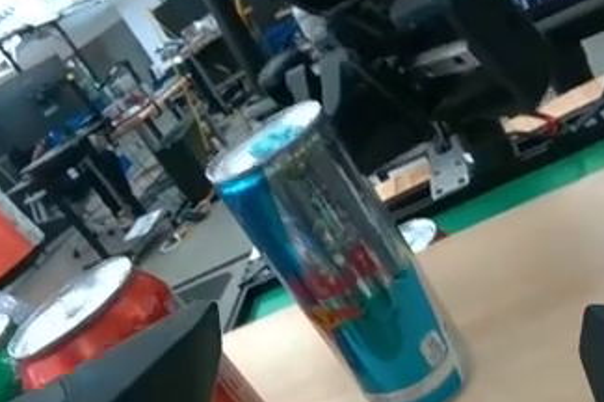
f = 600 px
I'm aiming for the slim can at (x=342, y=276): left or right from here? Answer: left
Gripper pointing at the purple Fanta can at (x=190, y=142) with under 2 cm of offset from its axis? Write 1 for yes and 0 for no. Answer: Not visible
